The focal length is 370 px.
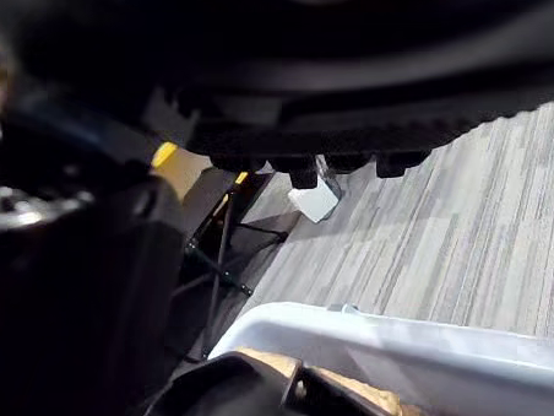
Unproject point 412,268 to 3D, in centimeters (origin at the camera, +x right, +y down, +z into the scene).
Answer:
(34.1, 15.3, 91.2)

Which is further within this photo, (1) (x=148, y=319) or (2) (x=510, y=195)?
(2) (x=510, y=195)

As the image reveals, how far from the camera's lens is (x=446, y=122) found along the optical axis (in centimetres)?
6.5

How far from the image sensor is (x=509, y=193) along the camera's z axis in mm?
882

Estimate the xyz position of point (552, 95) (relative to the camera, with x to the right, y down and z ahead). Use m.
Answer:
(0.045, -0.018, 0.061)

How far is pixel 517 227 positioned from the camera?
825mm

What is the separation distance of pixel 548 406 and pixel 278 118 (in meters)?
0.193

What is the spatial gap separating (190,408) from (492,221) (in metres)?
0.886

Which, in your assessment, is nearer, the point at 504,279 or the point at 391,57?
the point at 391,57

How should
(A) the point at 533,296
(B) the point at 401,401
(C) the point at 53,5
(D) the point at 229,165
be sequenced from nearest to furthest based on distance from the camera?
1. (C) the point at 53,5
2. (D) the point at 229,165
3. (B) the point at 401,401
4. (A) the point at 533,296

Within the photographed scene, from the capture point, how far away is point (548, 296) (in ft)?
2.317

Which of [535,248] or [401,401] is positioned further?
[535,248]

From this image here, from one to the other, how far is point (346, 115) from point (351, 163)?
42 millimetres

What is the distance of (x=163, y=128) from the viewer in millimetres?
65

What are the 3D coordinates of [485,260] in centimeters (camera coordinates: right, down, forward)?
(47.7, 12.1, 82.4)

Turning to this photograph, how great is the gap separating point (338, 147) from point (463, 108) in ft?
0.076

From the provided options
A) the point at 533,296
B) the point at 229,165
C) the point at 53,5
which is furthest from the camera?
the point at 533,296

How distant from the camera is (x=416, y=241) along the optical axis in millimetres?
948

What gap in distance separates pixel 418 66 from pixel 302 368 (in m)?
0.137

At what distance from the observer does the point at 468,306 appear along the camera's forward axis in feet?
2.589

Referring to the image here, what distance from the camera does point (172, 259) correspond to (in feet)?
0.223

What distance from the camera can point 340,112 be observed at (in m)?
0.061
